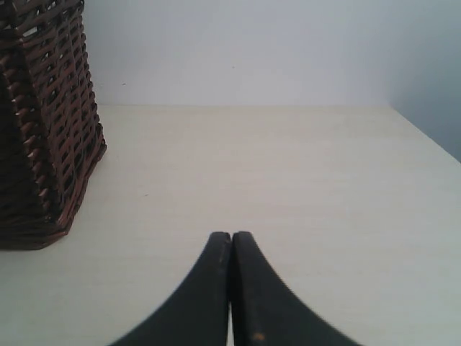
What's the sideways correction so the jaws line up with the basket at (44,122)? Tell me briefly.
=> Maybe 17cm to the left.
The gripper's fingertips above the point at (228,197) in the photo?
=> No.
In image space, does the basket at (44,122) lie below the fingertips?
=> No.
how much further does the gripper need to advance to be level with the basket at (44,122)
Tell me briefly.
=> 22cm from the fingertips.
